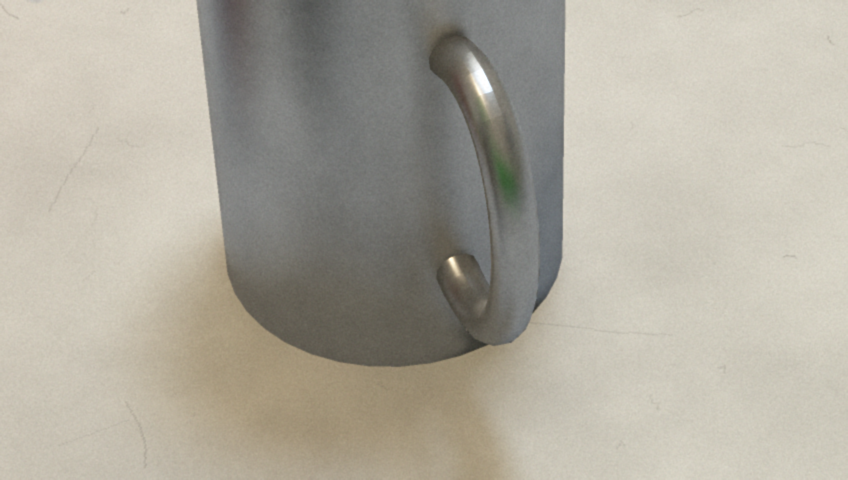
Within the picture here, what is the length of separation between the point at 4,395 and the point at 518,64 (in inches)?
5.56

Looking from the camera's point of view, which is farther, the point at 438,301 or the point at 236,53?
the point at 438,301

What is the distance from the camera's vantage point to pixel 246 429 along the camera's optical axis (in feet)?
1.831

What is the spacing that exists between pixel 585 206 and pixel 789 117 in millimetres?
61

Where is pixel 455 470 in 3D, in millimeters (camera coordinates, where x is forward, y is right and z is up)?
(547, 7, -50)

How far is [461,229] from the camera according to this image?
1.793 feet

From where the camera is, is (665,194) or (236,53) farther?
(665,194)

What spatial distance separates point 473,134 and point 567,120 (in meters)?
0.137

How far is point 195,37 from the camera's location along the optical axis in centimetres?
66.1

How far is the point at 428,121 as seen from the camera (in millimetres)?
522

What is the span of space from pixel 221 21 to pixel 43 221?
108 millimetres

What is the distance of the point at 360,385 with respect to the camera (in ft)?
1.860

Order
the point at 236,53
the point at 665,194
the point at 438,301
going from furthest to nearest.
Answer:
the point at 665,194 > the point at 438,301 > the point at 236,53

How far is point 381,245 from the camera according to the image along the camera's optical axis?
545 millimetres

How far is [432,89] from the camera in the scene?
0.517 meters

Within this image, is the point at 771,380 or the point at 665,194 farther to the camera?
the point at 665,194

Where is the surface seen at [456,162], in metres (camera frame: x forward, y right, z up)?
(0.533, 0.007, 0.016)

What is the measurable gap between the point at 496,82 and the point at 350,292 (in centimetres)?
7.8

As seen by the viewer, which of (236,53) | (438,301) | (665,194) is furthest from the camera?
(665,194)

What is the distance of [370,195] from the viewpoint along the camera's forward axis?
1.756 feet

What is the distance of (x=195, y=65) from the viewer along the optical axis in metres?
0.652

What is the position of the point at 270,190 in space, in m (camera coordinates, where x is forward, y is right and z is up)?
(0.545, -0.033, 0.011)

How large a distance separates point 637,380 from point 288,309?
0.080m
